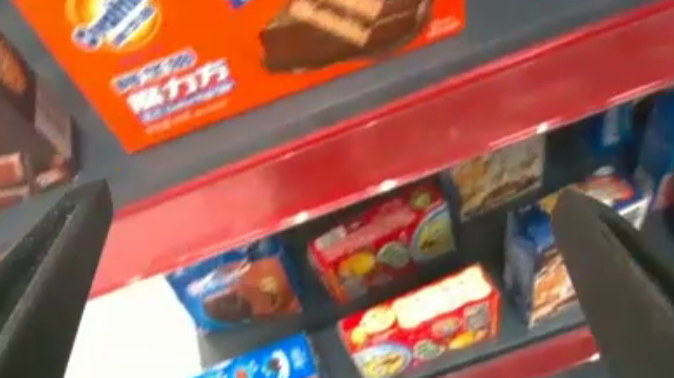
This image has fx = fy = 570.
**Depth ordering question: the surface at (426, 26) in front of the surface at (52, 319) relative to the camera?**
No

**Compute the norm of the vector from the surface at (475, 186) to the orange cake box @ (235, 14).**
45.0 centimeters

**The orange cake box @ (235, 14) — depth?**
23.5 centimeters

**Where along the depth axis is the surface at (475, 186), counting from the camera?**
63.6 centimeters

**What's the depth to the surface at (367, 271)?**
62.8 centimeters

**how about the surface at (388, 273), is it farther than 47 centimeters from the camera**
Yes

